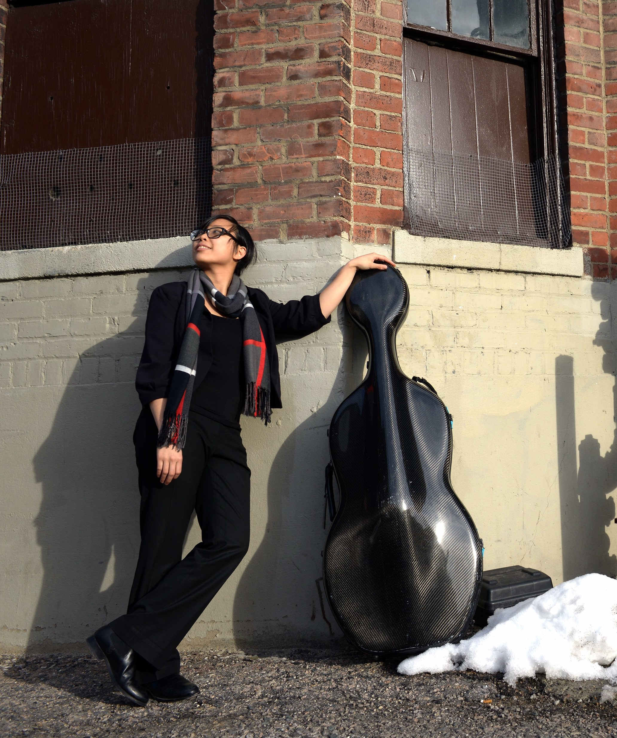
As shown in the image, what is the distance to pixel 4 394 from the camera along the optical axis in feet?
11.1

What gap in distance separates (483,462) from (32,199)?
2.91 m

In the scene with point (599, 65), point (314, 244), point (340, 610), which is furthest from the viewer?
point (599, 65)

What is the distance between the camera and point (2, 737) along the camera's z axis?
214 cm

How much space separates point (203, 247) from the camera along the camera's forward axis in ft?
9.64

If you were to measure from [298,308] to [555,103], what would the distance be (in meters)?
2.05

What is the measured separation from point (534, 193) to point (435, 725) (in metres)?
2.83

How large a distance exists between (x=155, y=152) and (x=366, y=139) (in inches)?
46.8

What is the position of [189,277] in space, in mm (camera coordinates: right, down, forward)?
(-557, -429, 3039)

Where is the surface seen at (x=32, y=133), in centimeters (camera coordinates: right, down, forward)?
(-163, -139, 382)

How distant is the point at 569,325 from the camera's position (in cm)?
347

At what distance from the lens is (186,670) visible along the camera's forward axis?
271 centimetres

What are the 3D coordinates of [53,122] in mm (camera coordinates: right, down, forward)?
(-1496, -1443, 3797)

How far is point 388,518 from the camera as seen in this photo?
2.52 meters

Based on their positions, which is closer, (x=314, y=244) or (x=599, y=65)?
(x=314, y=244)

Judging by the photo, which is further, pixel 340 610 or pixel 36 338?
pixel 36 338

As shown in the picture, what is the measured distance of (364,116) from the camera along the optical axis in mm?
3342

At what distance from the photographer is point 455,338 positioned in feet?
10.8

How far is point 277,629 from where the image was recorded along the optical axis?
117 inches

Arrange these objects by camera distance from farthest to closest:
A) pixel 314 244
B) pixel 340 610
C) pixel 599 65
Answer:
pixel 599 65 → pixel 314 244 → pixel 340 610

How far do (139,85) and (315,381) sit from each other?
2.06 meters

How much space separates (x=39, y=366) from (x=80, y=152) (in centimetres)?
128

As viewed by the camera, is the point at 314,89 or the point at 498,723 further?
the point at 314,89
